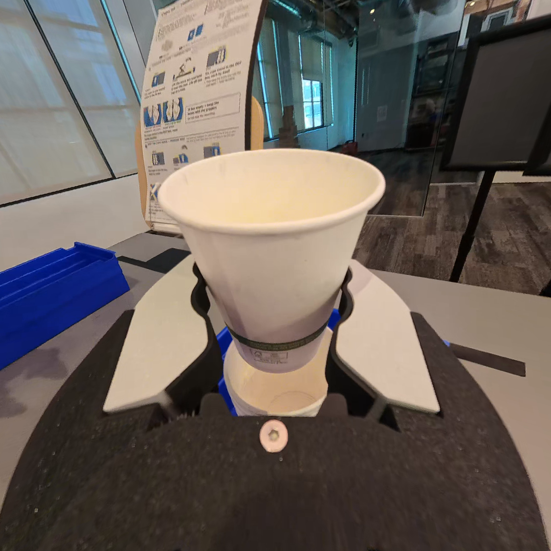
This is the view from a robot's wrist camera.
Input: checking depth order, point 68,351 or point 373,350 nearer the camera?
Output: Point 373,350
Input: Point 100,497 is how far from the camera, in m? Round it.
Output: 0.04 m
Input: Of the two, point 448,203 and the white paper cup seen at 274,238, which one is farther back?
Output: Point 448,203
